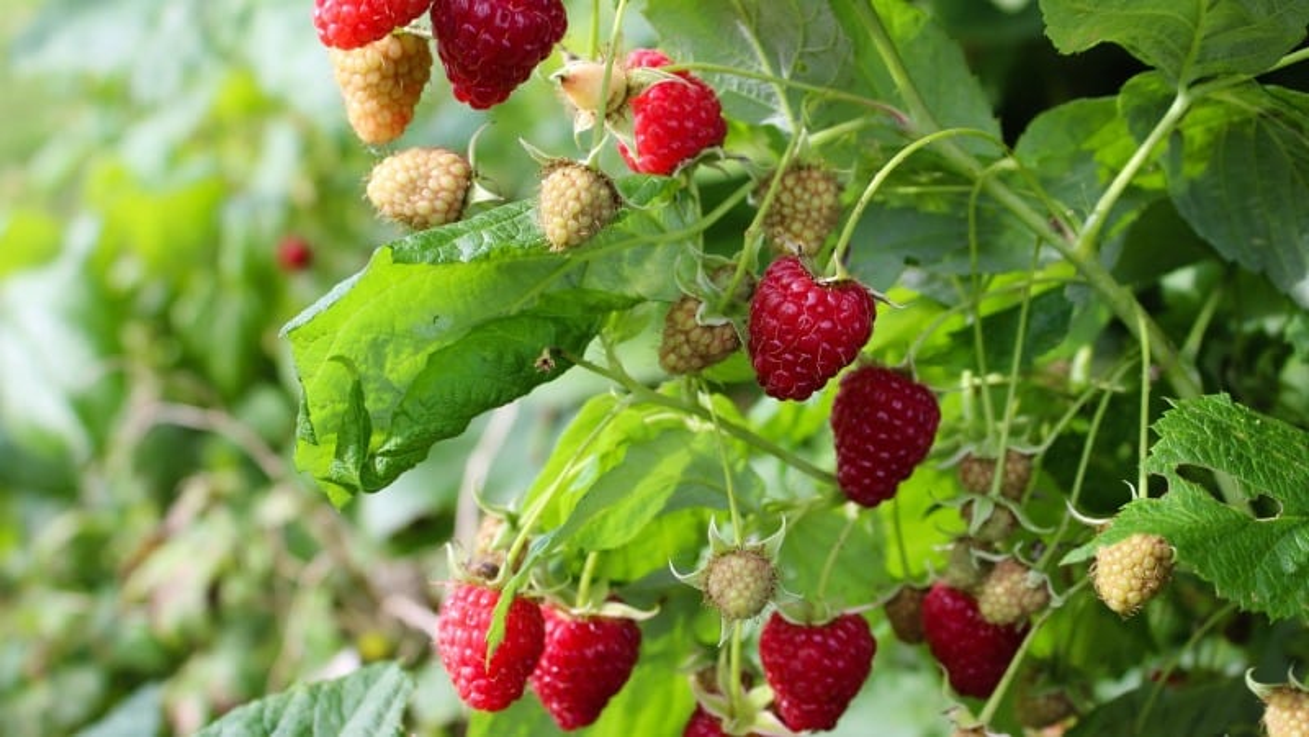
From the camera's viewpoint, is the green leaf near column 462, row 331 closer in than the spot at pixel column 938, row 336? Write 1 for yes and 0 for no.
1
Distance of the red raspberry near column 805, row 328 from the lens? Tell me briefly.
Around 39.8 cm.
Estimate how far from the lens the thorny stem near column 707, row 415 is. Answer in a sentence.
I'd say 44.6 cm.
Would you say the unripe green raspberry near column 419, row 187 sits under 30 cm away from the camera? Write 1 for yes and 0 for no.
0
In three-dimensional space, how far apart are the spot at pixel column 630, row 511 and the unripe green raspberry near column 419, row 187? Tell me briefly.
Roughly 7.3 cm in a straight line.
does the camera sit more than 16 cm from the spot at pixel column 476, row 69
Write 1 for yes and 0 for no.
1
